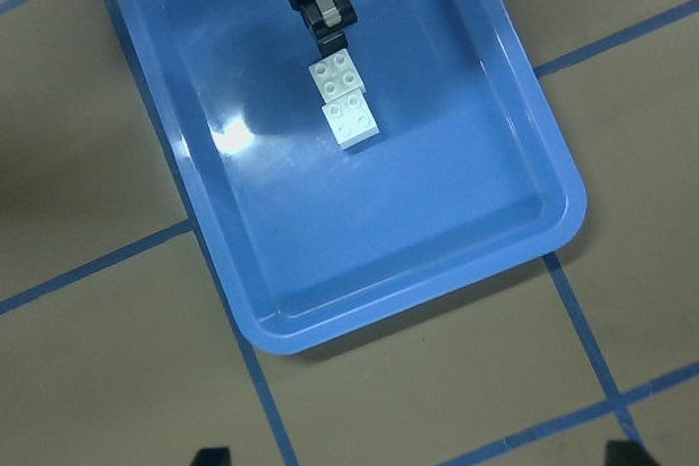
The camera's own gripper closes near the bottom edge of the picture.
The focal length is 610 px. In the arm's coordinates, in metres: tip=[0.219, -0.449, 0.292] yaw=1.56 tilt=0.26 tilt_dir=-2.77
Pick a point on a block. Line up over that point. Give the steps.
Block: pixel (350, 119)
Spot straight below the gripper: (429, 368)
Error right in the image ≈ -0.052 m
Error up in the image ≈ 0.184 m
Image right, in the arm's axes = (cos(yaw), sin(yaw)) = (cos(1.56), sin(1.56)) = (0.011, 1.000)
Image up, in the arm's axes = (-sin(yaw), cos(yaw)) = (-1.000, 0.011)
Move = error right × image right + error up × image up = -0.052 × (0.011, 1.000) + 0.184 × (-1.000, 0.011) = (-0.185, -0.050) m
Goal = tip + move = (0.219, -0.449) + (-0.185, -0.050) = (0.034, -0.499) m
Distance to move = √((-0.185)² + (-0.050)²) = 0.192 m
Lined up to begin with (within 0.02 m)? 0.192 ≥ 0.02, so no
